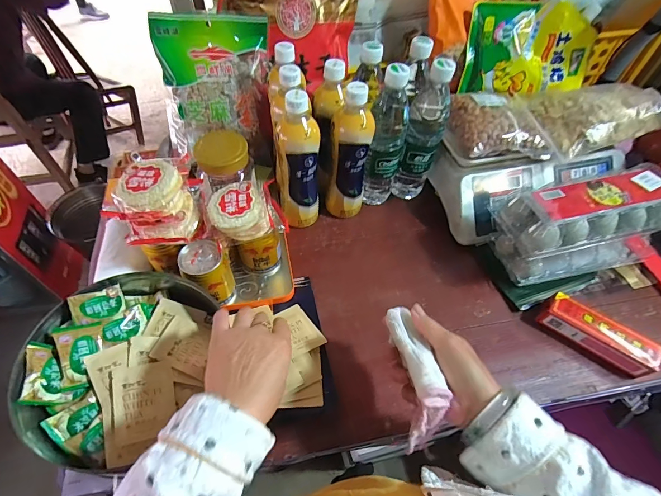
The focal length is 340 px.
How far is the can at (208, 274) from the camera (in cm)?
48.0
